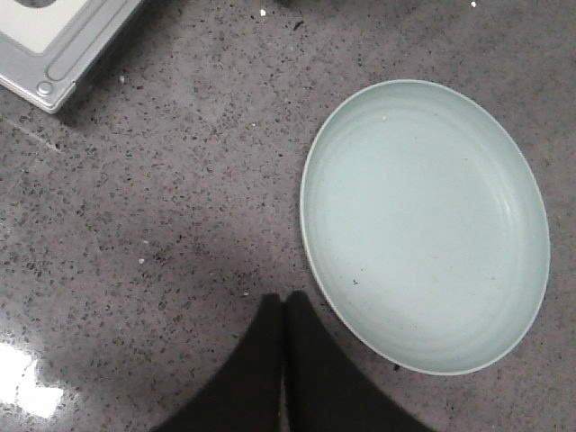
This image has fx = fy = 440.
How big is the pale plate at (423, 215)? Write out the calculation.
Physical size ~ 19.8 cm
Edges: (357, 92), (492, 362)
Size in the image = sqrt((492 - 357)**2 + (362 - 92)**2) = 302 px
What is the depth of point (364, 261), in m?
0.297
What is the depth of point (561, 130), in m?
0.409
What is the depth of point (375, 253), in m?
0.302
